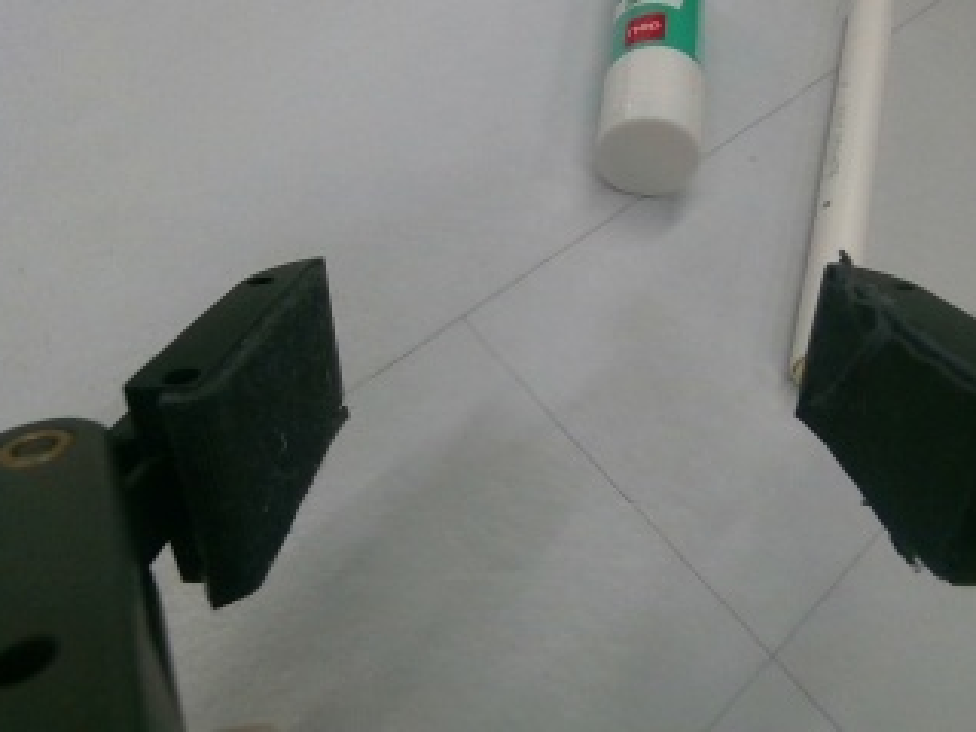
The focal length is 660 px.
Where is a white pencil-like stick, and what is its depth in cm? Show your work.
Pixel: (840, 236)
Endpoints: (821, 188), (869, 196)
Size in the image = √((869 - 821)² + (196 - 188)²) = 49 px
Physical size ≈ 1.2 cm
Depth = focal length × physical size / size in the image = 660 × 1.2 / 49 = 16.2 cm
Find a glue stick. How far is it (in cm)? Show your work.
Pixel: (651, 108)
Endpoints: (604, 93), (701, 100)
Size in the image = √((701 - 604)² + (100 - 93)²) = 97 px
Physical size ≈ 2.3 cm
Depth = focal length × physical size / size in the image = 660 × 2.3 / 97 = 15.6 cm
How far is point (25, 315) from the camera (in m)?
0.14
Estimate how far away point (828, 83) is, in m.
0.20
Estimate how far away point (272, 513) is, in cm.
8.4
